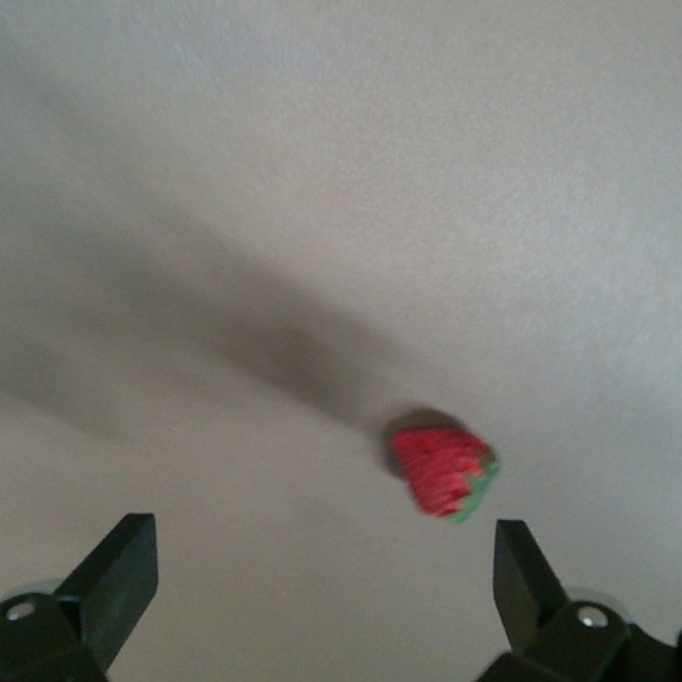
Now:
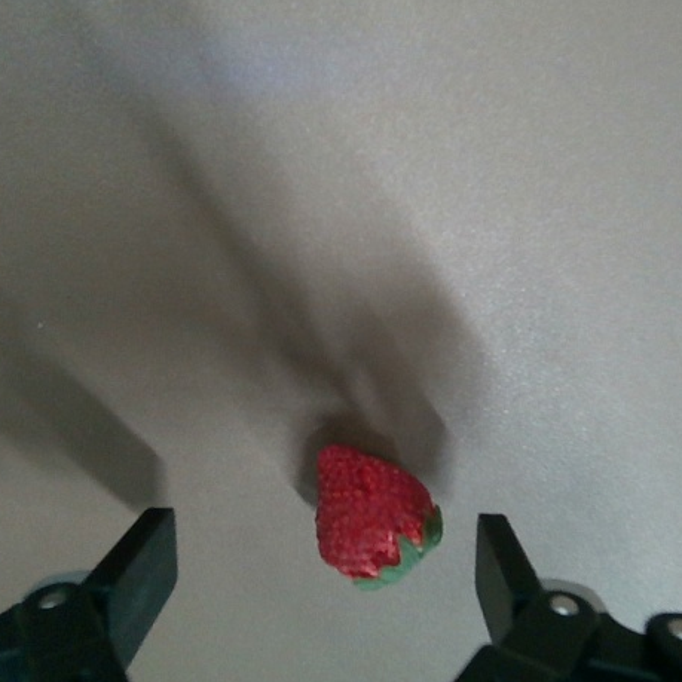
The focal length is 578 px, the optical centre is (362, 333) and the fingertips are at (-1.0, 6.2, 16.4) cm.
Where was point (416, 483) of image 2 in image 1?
[465, 434]
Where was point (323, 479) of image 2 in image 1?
[398, 457]
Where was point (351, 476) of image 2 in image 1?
[416, 447]
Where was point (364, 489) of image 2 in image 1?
[427, 452]
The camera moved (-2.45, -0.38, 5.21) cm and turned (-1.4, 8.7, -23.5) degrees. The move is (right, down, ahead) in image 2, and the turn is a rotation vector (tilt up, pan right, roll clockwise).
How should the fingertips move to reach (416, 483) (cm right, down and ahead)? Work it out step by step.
Same point in image 1: (465, 434)
Lens distortion: small
Corrected for the turn = (465, 434) rotated by (1.4, -8.7, 23.5) degrees = (333, 434)
Disparity in x = 333 − 416 = -83 px
Pixels from centre = 333 − 362 = -29 px
Depth = (focal length × move right − pixels from centre × move ahead) ÷ disparity = (578 × (-2.45) − (-29) × 5.21) ÷ (-83) = (-1416.1 − (-151.09)) ÷ (-83) = -1265.01 ÷ (-83) = 15.2 cm
Right of the camera = (x − centre x) × depth ÷ focal length = (416 − 362) × 15.2 ÷ 578 = 1.4 cm
Down from the camera = (y − centre y) × depth ÷ focal length = (483 − 333) × 15.2 ÷ 578 = 3.9 cm
Offset = (right, down, depth) − fingertips = (1.4, 3.9, 15.2) − (-1.0, 6.2, 16.4) = (2.4, -2.3, -1.2) cm
Would the fingertips close on that exact spot? no
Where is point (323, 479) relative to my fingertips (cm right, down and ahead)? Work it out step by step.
Same point in image 1: (398, 457)
Lens distortion: small
Corrected for the turn = (398, 457) rotated by (1.4, -8.7, 23.5) degrees = (263, 430)
Disparity in x = 263 − 323 = -60 px
Pixels from centre = 263 − 362 = -99 px
Depth = (focal length × move right − pixels from centre × move ahead) ÷ disparity = (578 × (-2.45) − (-99) × 5.21) ÷ (-60) = (-1416.1 − (-515.79)) ÷ (-60) = -900.31 ÷ (-60) = 15.0 cm
Right of the camera = (x − centre x) × depth ÷ focal length = (323 − 362) × 15.0 ÷ 578 = -1.0 cm
Down from the camera = (y − centre y) × depth ÷ focal length = (479 − 333) × 15.0 ÷ 578 = 3.8 cm
Offset = (right, down, depth) − fingertips = (-1.0, 3.8, 15.0) − (-1.0, 6.2, 16.4) = (0.0, -2.4, -1.4) cm
Would the fingertips close on that exact spot? no
